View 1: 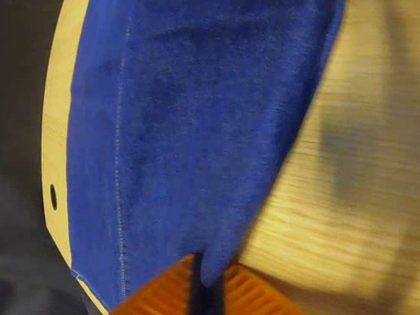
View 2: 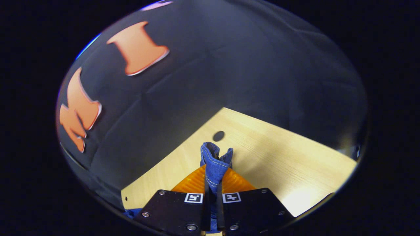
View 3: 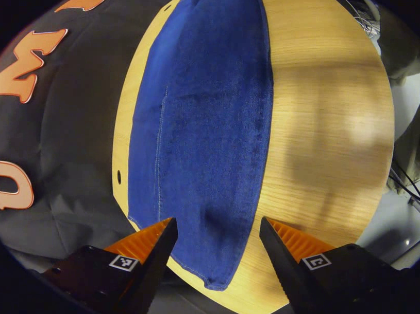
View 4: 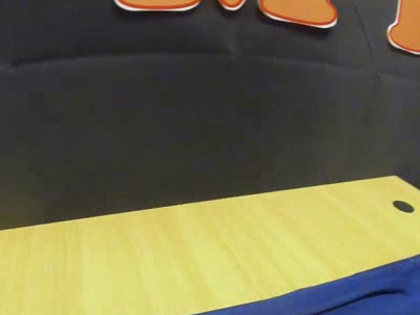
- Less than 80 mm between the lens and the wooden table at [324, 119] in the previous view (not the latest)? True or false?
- false
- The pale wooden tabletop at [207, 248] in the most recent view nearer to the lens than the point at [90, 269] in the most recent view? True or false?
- false
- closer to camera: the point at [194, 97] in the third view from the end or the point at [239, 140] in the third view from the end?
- It looks like the point at [239, 140] in the third view from the end is nearer.
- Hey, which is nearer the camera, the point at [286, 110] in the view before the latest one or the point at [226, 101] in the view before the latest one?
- The point at [286, 110] in the view before the latest one, I think.
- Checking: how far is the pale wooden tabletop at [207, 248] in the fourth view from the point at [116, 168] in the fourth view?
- I get 218 mm.
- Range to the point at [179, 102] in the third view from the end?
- About 401 mm.
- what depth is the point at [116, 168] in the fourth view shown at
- Its depth is about 557 mm.
